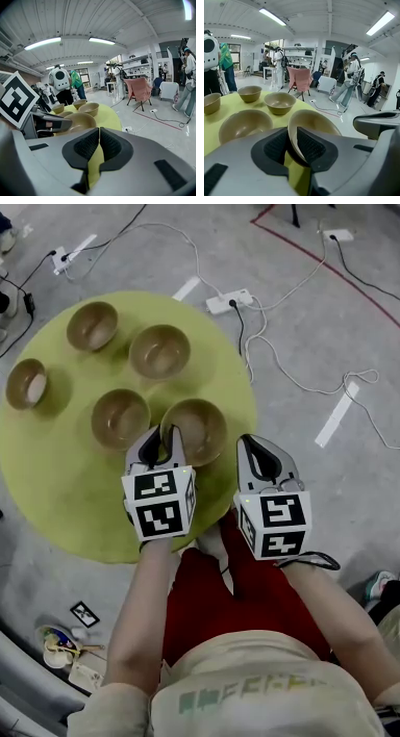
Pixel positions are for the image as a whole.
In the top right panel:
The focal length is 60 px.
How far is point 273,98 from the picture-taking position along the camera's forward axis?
0.248 metres

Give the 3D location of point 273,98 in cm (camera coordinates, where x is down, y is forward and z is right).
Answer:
(0.0, 24.7, -11.8)

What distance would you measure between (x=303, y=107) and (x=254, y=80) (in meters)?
3.908

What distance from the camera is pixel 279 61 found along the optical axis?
1.950 meters

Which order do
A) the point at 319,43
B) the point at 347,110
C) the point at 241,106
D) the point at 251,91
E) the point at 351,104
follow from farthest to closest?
1. the point at 319,43
2. the point at 351,104
3. the point at 347,110
4. the point at 251,91
5. the point at 241,106

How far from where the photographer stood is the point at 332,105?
1895mm

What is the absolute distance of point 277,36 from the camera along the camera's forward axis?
286.8 cm

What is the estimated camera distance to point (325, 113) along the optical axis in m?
1.513

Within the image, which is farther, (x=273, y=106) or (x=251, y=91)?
(x=251, y=91)

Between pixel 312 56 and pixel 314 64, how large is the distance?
2.021ft

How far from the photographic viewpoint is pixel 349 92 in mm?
1774

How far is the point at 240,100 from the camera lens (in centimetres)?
22.5

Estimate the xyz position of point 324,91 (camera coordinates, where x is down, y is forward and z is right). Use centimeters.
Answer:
(-30.5, 289.8, 103.0)

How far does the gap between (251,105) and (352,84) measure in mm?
2194

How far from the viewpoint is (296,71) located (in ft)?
4.622

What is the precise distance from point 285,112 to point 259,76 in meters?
4.711

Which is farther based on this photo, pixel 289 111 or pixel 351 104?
pixel 351 104
